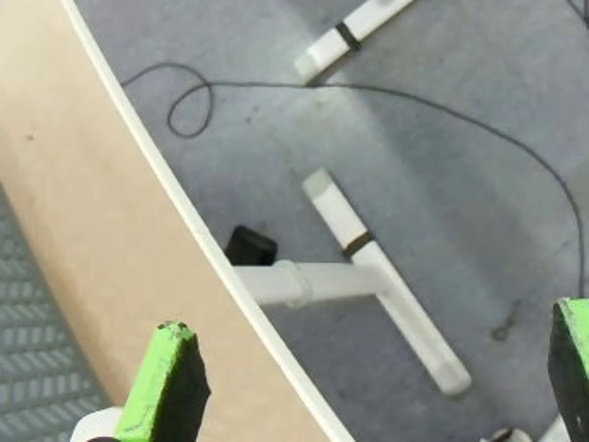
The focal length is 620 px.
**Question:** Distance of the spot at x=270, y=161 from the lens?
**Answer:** Approx. 1.32 meters

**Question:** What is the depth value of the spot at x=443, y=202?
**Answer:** Approx. 1.17 meters

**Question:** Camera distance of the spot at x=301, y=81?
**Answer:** Approx. 1.31 meters

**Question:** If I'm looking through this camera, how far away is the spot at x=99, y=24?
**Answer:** Approx. 1.57 meters

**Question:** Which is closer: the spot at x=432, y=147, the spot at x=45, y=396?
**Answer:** The spot at x=45, y=396

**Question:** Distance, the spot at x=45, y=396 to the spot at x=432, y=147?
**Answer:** Approx. 0.98 meters

